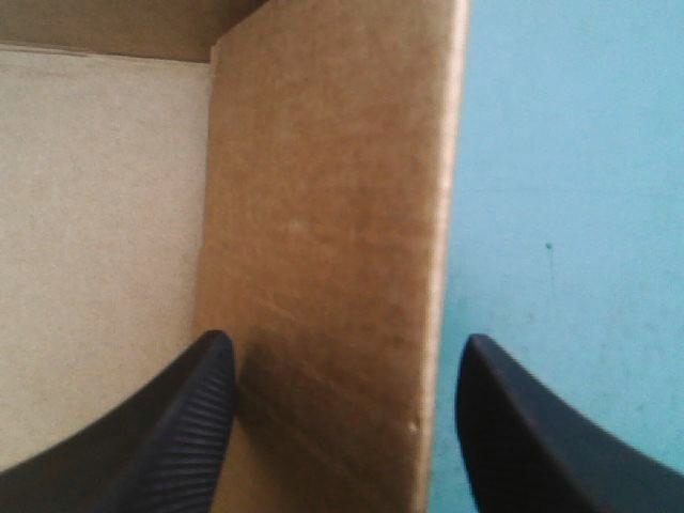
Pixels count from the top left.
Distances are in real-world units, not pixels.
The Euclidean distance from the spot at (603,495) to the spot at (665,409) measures 5.7 in.
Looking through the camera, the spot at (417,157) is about 3.0 in away.
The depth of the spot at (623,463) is 2.8 in.
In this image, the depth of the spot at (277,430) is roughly 4.5 in.
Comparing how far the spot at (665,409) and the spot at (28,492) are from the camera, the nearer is the spot at (28,492).
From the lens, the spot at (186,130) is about 6.9 in away.
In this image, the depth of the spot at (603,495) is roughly 2.5 in.
